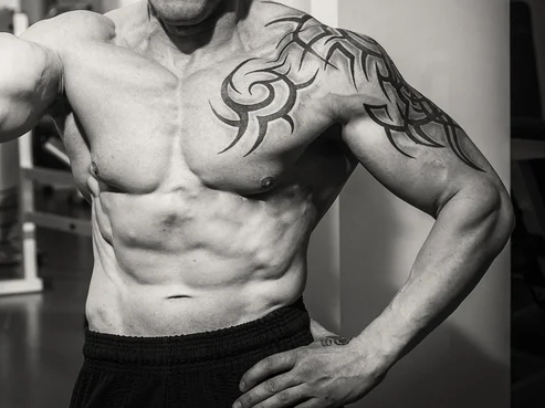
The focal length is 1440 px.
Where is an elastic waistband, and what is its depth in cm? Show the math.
Position in the image: (200, 342)
Edge pixels: (85, 357), (308, 326)
Apparent span = √((308 − 85)² + (357 − 326)²) = 225 px
True span ≈ 33.5 cm
Distance = focal length × true span / apparent span = 1440 × 33.5 / 225 = 214.4 cm
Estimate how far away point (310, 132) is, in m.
2.078
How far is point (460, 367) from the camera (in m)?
2.896
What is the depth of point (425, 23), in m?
2.714
